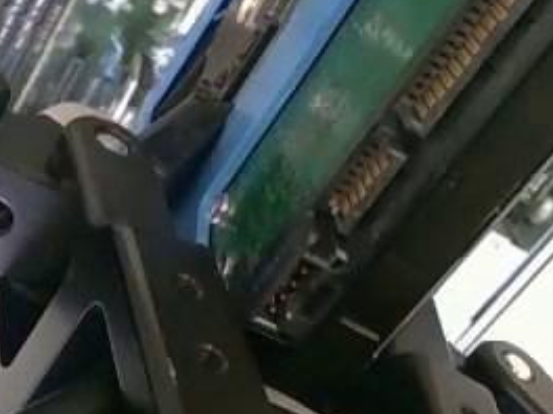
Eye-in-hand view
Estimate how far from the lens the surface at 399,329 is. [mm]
It's 112 millimeters away.
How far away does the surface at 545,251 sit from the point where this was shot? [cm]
Maybe 38.3 centimeters.
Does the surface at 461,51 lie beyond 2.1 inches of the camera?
yep
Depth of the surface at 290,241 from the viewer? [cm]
It's about 11.1 centimeters away.
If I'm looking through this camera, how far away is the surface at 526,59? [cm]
9.6 centimeters or so.
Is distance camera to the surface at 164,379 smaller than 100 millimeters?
yep
